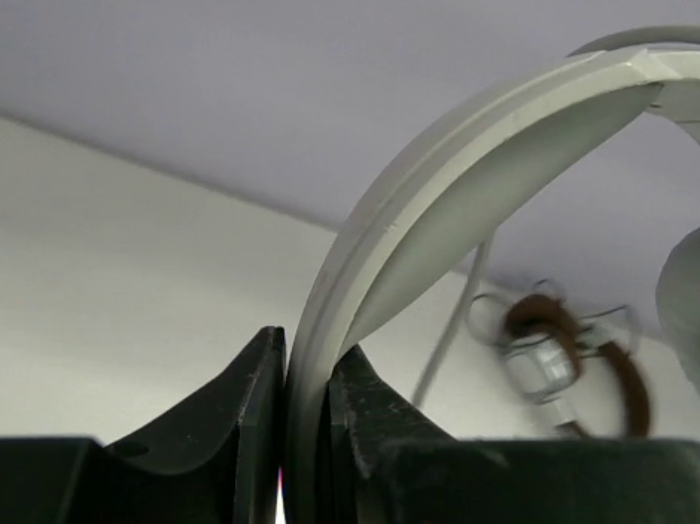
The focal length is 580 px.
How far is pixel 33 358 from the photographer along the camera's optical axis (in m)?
0.471

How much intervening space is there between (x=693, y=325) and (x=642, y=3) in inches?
13.93

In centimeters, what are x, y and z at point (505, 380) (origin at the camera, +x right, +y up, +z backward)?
(17.0, -13.0, -64.0)

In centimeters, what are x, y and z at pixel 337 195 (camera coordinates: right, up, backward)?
(-1.4, 7.1, -62.7)

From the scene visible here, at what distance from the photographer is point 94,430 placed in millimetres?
459

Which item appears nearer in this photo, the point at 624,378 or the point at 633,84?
the point at 633,84

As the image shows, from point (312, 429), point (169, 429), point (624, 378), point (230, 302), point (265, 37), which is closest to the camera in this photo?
point (169, 429)

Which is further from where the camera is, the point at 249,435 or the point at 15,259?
the point at 15,259

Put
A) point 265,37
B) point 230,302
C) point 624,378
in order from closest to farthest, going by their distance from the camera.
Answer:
point 265,37, point 230,302, point 624,378

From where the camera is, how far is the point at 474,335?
0.658 m

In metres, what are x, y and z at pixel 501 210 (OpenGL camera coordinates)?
(0.035, 0.012, -0.136)

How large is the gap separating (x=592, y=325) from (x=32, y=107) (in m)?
0.651

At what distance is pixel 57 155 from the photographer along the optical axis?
1.911 ft

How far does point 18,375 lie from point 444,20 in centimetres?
44.4

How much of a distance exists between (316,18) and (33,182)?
1.041 feet

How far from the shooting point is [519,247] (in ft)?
2.183

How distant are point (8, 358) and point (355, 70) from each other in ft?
1.236

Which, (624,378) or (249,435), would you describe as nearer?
(249,435)

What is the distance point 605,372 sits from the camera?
696 mm

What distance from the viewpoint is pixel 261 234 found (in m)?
0.625

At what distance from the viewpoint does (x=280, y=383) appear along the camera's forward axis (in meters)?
0.126

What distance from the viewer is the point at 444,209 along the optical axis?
12.6cm

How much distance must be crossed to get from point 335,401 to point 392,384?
50.3cm
